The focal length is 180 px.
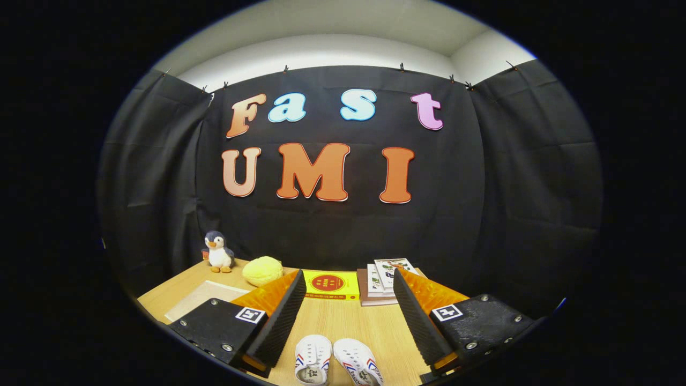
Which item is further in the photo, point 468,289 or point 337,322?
point 468,289

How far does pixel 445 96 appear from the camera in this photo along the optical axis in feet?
2.638

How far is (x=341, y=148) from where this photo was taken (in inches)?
33.28

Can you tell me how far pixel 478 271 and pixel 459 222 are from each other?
1.490 ft

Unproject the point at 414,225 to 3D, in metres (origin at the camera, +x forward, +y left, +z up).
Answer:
(0.863, -0.340, -0.155)

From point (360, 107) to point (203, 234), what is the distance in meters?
1.379

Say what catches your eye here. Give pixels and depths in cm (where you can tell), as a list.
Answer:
- flat clear panel (201,298)
- yellow plush ball (262,270): 57.4 cm
- toy penguin (218,252): 62.7 cm
- yellow book (331,284): 61.3 cm
- wooden desk (343,321): 43.2 cm

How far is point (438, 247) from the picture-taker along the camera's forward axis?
0.851 meters

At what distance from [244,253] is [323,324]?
791 mm

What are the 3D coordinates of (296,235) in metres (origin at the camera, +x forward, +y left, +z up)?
(0.898, 0.279, -0.219)

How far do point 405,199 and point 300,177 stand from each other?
548 mm

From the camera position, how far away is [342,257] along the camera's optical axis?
2.927 ft

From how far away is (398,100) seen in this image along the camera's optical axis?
2.686 ft

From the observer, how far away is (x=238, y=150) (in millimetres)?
883

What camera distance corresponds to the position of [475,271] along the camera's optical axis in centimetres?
82.7

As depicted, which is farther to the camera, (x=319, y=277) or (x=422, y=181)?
(x=422, y=181)

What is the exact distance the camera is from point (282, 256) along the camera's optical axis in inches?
36.00

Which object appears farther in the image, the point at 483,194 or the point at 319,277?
the point at 483,194
